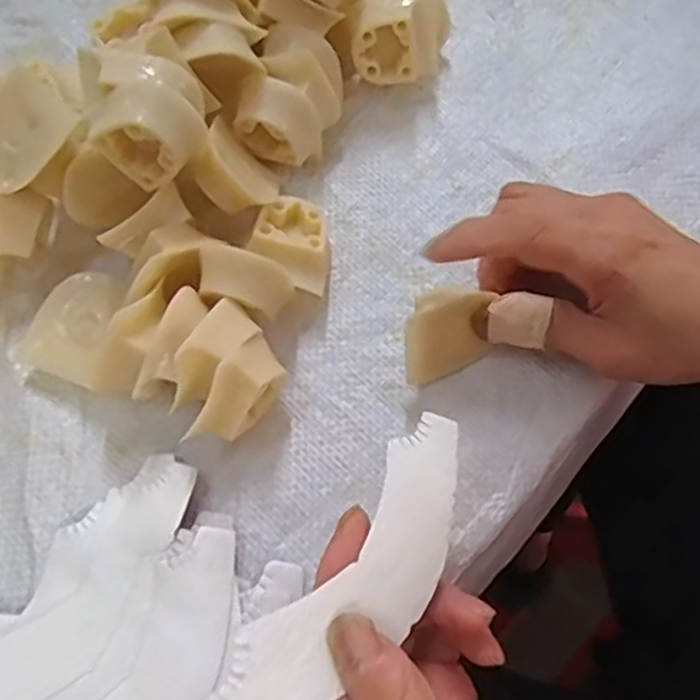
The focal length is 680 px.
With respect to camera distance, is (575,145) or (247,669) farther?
(575,145)

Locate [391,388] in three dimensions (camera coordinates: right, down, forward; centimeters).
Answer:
(1.9, 1.6, 29.6)

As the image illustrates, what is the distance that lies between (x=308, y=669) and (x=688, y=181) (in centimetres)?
27.6

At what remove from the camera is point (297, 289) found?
0.297 m

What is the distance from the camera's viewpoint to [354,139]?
33.8cm

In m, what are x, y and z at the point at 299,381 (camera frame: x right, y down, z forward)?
(-0.022, 0.014, 0.301)

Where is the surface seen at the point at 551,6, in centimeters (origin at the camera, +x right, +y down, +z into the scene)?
(10.9, -18.6, 36.0)

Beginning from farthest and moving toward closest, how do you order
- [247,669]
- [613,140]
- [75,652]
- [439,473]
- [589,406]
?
[613,140] > [589,406] > [75,652] > [439,473] > [247,669]

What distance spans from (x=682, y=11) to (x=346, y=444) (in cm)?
29.4

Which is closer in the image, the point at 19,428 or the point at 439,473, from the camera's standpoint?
the point at 439,473

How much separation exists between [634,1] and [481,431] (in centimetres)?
25.3

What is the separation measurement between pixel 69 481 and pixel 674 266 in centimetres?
25.0

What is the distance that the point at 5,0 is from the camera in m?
0.374

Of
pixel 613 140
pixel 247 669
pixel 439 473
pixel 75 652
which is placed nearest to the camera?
pixel 247 669

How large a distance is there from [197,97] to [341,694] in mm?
224

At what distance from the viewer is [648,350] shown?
0.810ft

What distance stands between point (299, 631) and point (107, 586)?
0.106 metres

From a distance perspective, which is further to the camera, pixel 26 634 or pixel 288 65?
pixel 288 65

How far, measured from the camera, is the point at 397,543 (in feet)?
0.711

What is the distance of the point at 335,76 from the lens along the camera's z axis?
0.320m

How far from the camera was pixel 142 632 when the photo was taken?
26.2 cm

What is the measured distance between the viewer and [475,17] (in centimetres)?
35.9

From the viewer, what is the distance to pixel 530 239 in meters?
0.235
